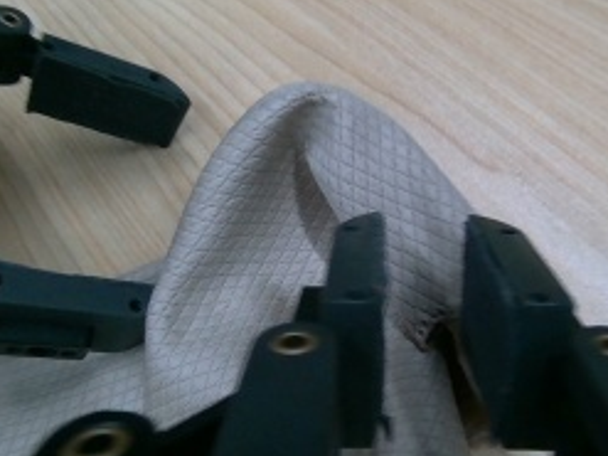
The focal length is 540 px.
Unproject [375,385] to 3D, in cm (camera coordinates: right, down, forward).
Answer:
(1.0, 2.2, 7.2)

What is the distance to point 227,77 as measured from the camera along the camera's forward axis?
0.19 metres

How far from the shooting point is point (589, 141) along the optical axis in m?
0.15

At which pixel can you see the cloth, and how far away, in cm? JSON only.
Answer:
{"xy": [281, 195], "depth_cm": 11.3}

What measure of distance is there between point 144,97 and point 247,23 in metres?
0.06

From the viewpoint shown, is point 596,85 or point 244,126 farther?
point 596,85

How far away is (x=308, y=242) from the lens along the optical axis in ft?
0.39

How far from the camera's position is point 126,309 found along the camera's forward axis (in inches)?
4.76

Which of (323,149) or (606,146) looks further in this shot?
(606,146)

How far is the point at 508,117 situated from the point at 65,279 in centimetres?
12.9

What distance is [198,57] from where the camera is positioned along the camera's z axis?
20.0 centimetres

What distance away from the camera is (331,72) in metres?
0.18

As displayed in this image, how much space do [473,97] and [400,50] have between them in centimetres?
3.3

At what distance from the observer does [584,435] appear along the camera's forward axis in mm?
59

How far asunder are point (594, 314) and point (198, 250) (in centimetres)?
9.6

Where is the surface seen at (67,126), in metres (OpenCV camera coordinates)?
(-0.078, -0.034, 0.194)

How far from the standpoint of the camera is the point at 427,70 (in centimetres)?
17.6

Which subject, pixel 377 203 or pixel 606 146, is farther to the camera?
pixel 606 146
